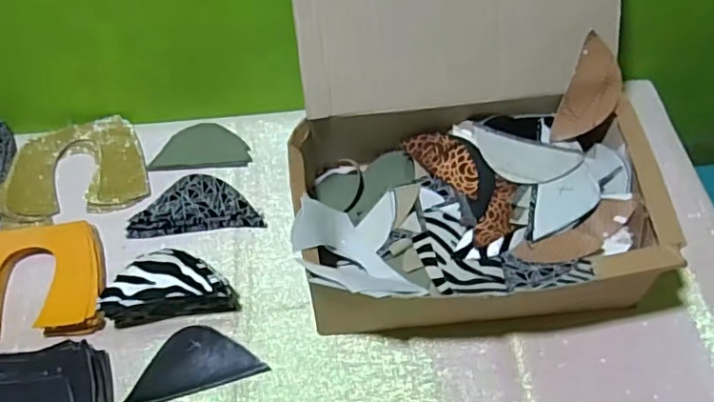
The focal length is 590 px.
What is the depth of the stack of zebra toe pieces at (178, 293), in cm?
58.3
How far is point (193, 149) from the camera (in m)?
0.722
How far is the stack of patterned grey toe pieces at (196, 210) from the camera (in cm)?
67.4
